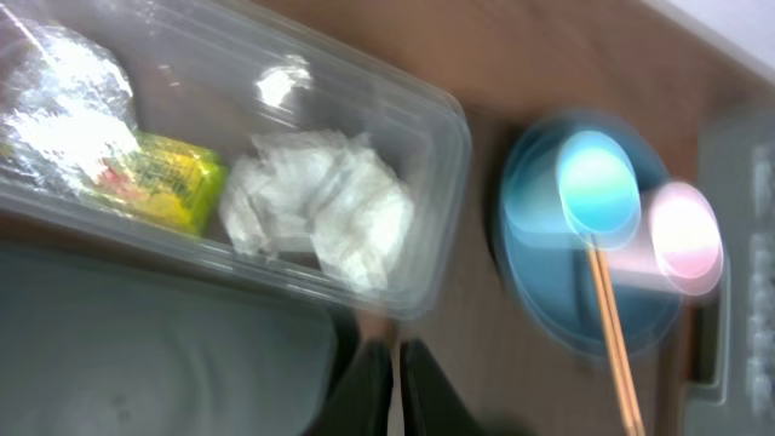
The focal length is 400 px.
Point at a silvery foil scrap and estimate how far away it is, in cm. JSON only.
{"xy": [68, 125], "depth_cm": 25.9}
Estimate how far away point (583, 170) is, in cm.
29.3
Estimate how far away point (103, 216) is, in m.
0.261
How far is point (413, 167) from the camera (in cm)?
29.9
